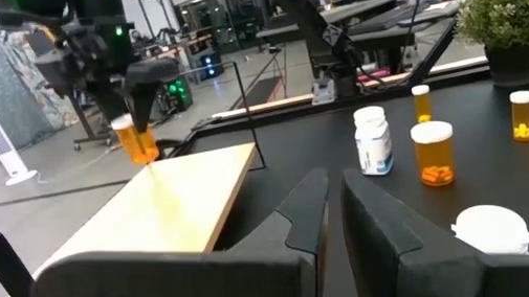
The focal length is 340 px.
Measured left/right from the fingertips, the orange medicine bottle at column 134, row 138 sits 24 centimeters to the left.
The gripper's remaining advance to be level with the orange medicine bottle at column 134, row 138 is 34 centimeters.
